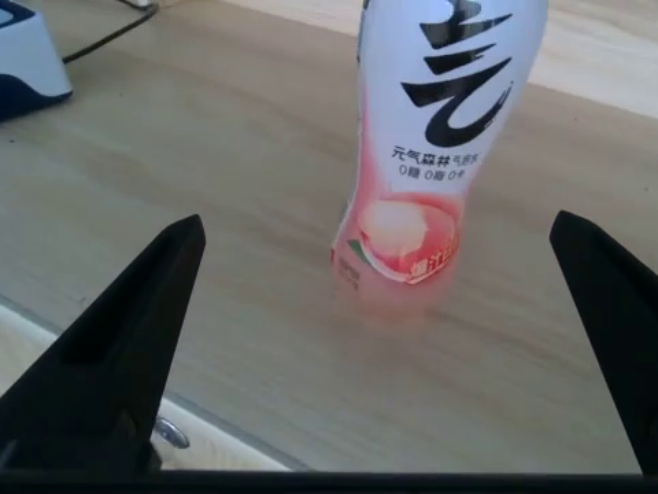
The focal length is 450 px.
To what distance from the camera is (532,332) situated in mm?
237

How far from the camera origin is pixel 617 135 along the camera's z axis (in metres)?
0.428

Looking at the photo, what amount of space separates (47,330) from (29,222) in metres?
0.086

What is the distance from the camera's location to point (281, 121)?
0.385 m

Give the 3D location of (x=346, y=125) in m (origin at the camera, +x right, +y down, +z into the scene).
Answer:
(0.015, -0.104, 0.389)

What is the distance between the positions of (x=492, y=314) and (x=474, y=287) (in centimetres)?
2.0

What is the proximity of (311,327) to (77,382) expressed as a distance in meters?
0.161

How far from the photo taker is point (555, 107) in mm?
460

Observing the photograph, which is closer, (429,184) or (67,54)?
(429,184)

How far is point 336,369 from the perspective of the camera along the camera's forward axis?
0.690ft

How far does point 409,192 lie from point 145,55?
408 mm

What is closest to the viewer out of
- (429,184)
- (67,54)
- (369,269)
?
(429,184)

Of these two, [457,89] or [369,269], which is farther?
[369,269]

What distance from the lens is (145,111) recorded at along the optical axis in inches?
14.86

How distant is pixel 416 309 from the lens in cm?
24.1

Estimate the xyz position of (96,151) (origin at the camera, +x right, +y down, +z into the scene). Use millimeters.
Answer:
(-166, -68, 328)

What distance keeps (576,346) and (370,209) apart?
0.466 ft

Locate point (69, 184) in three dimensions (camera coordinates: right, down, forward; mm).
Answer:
(-167, -40, 297)

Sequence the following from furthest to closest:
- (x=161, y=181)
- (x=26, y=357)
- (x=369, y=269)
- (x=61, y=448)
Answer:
1. (x=161, y=181)
2. (x=26, y=357)
3. (x=369, y=269)
4. (x=61, y=448)

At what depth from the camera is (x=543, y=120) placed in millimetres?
435

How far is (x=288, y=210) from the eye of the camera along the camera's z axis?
11.64 inches

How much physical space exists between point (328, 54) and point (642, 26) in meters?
0.318

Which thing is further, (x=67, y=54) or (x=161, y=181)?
(x=67, y=54)
